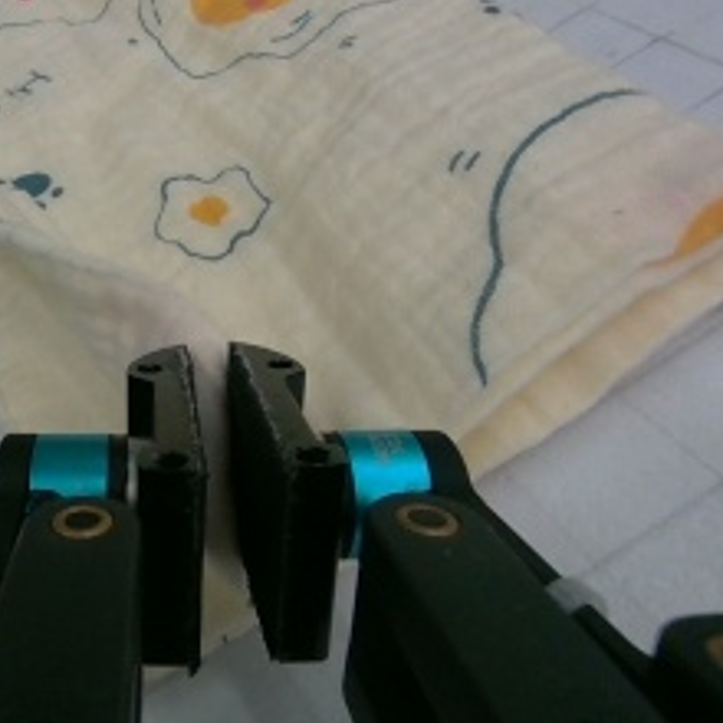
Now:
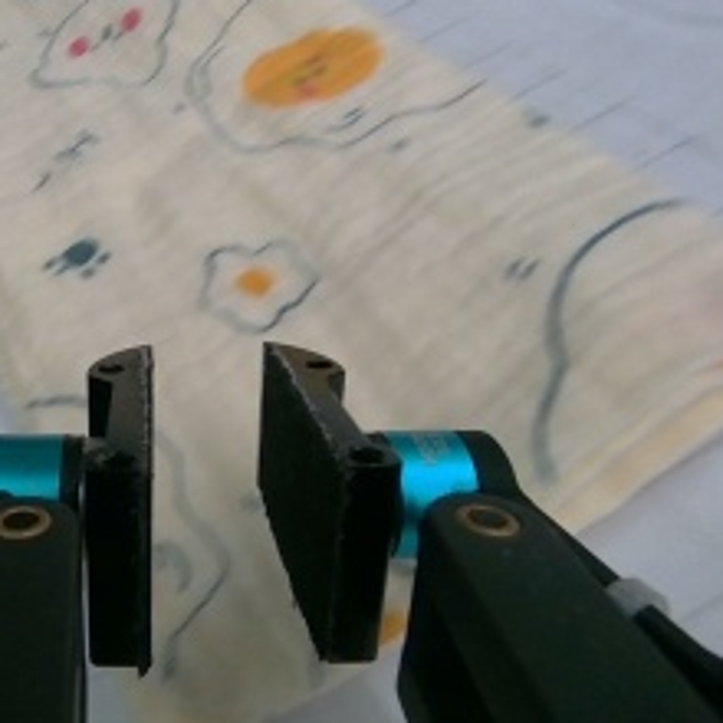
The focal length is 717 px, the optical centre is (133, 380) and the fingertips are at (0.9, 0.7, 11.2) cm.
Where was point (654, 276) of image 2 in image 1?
[601, 165]
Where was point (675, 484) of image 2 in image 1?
[651, 385]
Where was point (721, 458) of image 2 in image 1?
[697, 357]
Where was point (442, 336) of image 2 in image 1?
[379, 234]
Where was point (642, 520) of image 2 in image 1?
[614, 424]
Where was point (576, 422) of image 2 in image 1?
[512, 320]
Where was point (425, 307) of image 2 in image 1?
[365, 205]
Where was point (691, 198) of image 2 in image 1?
[648, 89]
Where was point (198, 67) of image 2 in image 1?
out of view
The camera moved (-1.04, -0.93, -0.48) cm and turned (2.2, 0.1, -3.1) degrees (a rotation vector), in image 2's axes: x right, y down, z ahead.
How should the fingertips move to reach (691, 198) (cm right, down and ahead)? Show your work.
Match in image 1: (648, 89)
Lens distortion: small
Corrected for the turn = (648, 89) rotated by (-2.2, -0.1, 3.1) degrees = (653, 149)
Parallax in y = 149 − 198 = -49 px
Pixels from centre = 149 − 380 = -231 px
Depth = (focal length × move down − pixels from centre × move ahead) / parallax = (717 × (-0.93) − (-231) × (-0.48)) / (-49) = (-666.81 − 110.88) / (-49) = -777.69 / (-49) = 15.9 cm
Right of the camera = (x − centre x) × depth / focal length = (691 − 133) × 15.9 / 717 = 12.4 cm
Down from the camera = (y − centre y) × depth / focal length = (198 − 380) × 15.9 / 717 = -4.0 cm
Offset = (right, down, depth) − fingertips = (12.4, -4.0, 15.9) − (0.9, 0.7, 11.2) = (11.5, -4.7, 4.7) cm
Between the fingers? no
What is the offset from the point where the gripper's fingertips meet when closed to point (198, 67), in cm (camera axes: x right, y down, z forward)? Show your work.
Match in image 1: out of view, so can't triangulate
Depth ≈ 23.6 cm
Right of the camera = (x − centre x) × depth / focal length = (198 − 133) × 23.6 / 717 = 2.1 cm
Down from the camera = (y − centre y) × depth / focal length = (67 − 380) × 23.6 / 717 = -10.3 cm
Offset = (right, down, depth) − fingertips = (2.1, -10.3, 23.6) − (0.9, 0.7, 11.2) = (1.2, -11.0, 12.4) cm
Between the fingers? no
